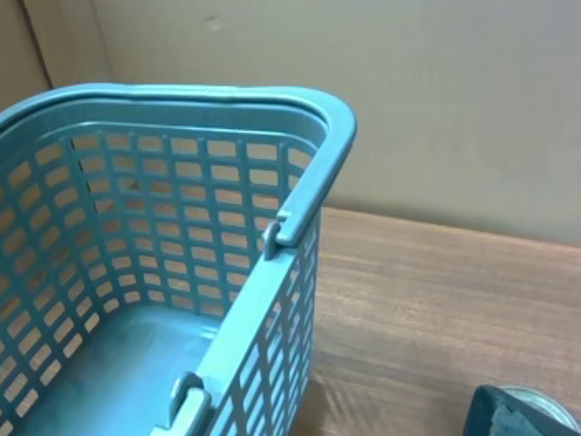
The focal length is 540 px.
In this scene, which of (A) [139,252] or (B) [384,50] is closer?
(A) [139,252]

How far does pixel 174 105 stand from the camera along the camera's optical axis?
426mm

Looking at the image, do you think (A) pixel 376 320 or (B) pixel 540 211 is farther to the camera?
(B) pixel 540 211

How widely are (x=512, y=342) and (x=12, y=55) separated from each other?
64.3 centimetres

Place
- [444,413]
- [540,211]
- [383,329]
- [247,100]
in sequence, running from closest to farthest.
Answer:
[247,100]
[444,413]
[383,329]
[540,211]

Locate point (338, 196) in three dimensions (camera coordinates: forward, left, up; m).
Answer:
(0.760, -0.062, 0.029)

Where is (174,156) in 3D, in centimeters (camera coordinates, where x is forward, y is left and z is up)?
(45.6, 10.1, 5.3)

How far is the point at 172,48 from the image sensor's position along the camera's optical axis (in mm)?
705

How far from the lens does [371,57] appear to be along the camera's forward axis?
62.6 centimetres

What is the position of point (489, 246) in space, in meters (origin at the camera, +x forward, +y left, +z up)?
(0.671, -0.227, -0.033)

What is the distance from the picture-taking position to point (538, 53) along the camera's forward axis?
0.570 metres

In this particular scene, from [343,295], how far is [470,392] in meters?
0.166

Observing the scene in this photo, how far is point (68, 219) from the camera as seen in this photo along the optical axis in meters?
0.490

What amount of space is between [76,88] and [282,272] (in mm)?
309

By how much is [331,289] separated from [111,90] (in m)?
0.334

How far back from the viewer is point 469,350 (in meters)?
0.552

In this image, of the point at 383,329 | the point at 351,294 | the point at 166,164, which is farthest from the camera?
the point at 351,294

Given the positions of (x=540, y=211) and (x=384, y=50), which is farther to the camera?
(x=540, y=211)

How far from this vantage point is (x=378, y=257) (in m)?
0.670

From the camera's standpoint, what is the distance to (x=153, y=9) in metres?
0.677

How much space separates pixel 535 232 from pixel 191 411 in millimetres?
599

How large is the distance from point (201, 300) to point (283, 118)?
0.782 ft

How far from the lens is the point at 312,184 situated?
0.978 feet
